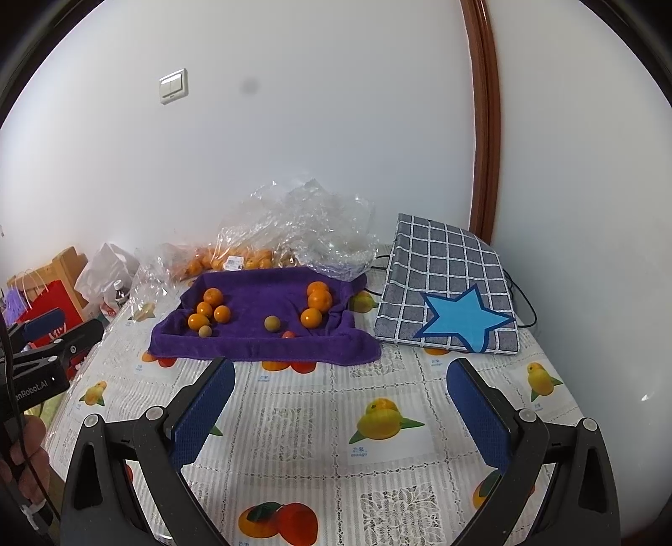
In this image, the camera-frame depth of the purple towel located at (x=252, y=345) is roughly 357 millimetres.
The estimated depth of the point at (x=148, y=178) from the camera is 553 millimetres.
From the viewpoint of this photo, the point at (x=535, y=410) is 240 millimetres away.
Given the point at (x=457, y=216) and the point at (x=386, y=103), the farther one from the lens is the point at (x=457, y=216).
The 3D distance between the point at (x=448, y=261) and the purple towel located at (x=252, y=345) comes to 391 millimetres.
